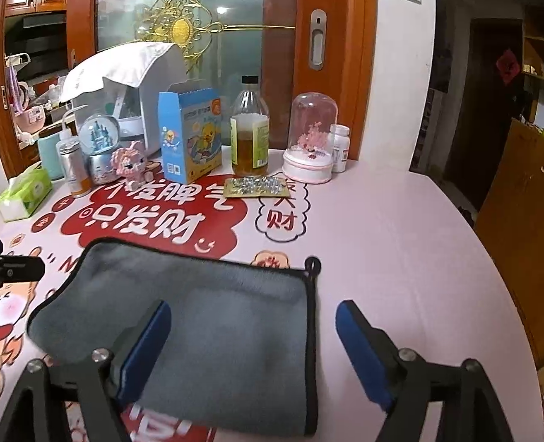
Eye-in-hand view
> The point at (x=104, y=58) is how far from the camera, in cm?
41.0 cm
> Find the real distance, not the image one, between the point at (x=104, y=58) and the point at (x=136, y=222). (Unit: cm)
43.7 cm
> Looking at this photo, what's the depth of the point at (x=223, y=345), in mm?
205 mm
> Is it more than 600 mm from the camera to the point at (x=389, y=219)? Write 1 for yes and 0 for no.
0
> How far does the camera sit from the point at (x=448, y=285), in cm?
29.2 cm
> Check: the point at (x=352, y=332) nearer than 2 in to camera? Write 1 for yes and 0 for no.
0
